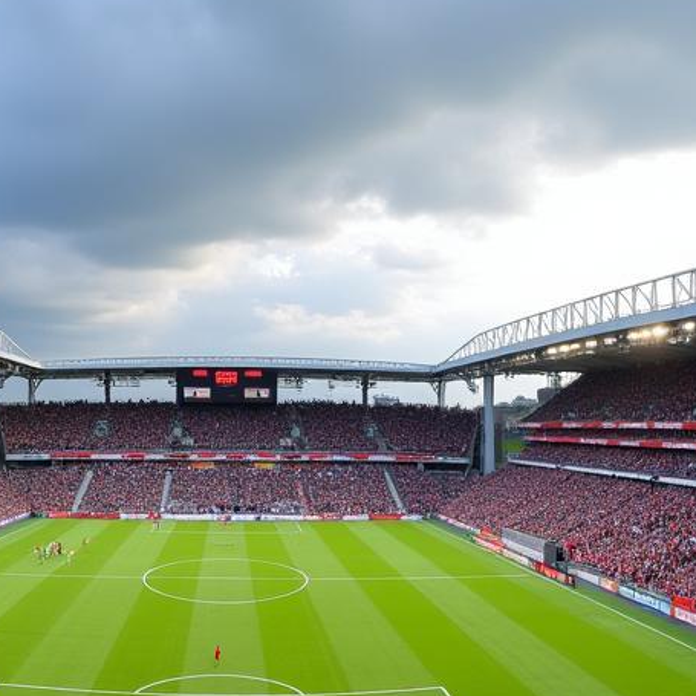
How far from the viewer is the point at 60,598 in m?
33.3

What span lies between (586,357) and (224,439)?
112ft

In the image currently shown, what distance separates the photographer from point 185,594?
116ft

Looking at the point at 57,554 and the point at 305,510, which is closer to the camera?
the point at 57,554

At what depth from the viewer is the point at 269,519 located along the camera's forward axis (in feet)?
203

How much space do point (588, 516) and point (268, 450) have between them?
3476 centimetres

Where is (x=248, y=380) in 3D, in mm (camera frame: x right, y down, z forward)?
(-10614, 3665, 78025)

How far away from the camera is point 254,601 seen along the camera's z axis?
1360 inches

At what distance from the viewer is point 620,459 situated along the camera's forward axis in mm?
55643

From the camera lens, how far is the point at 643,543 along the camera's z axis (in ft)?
135

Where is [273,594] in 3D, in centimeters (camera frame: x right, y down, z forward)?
(-379, 1208, 3623)

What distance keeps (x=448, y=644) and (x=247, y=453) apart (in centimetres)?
4693

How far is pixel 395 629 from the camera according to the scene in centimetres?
3107

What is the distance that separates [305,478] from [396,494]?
27.7 feet

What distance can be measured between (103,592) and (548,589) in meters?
21.9

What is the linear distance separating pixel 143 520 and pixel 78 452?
619 inches

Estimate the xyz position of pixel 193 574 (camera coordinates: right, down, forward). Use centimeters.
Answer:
(-849, 1238, 3988)

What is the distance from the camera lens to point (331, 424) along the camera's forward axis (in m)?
79.8

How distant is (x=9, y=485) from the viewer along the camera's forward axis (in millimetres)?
64012

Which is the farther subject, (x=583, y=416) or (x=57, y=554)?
(x=583, y=416)
